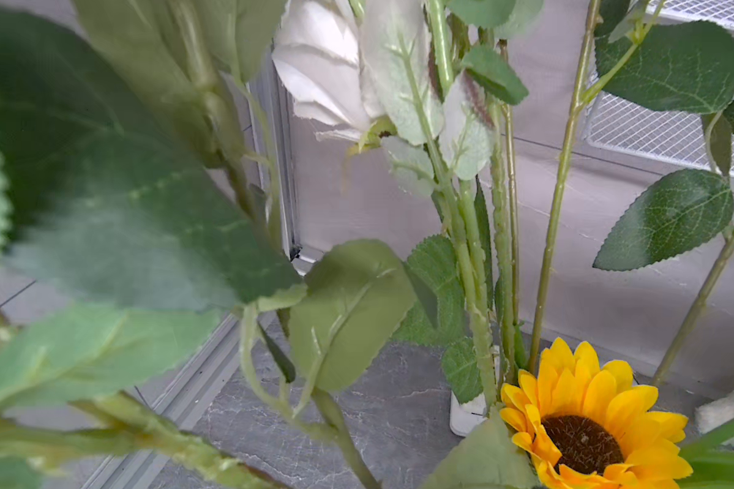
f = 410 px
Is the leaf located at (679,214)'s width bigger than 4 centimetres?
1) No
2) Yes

1) No

